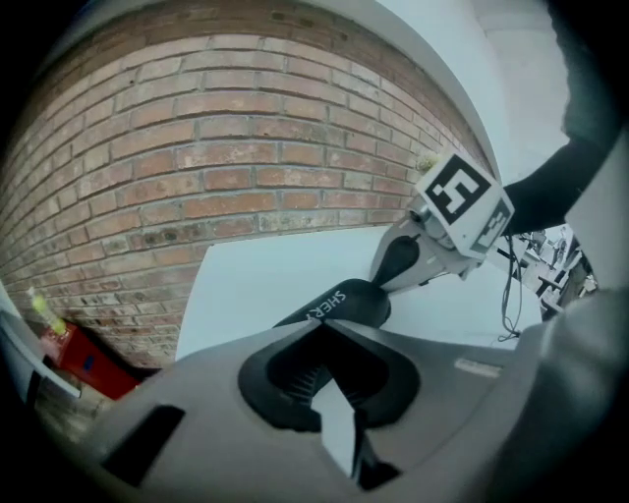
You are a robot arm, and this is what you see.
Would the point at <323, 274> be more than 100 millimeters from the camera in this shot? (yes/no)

yes

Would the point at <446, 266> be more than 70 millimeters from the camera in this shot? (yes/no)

yes

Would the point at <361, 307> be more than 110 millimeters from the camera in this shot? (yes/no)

yes

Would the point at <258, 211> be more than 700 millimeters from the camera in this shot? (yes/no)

no

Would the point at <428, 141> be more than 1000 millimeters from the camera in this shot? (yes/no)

no

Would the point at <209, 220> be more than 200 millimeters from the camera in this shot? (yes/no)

yes

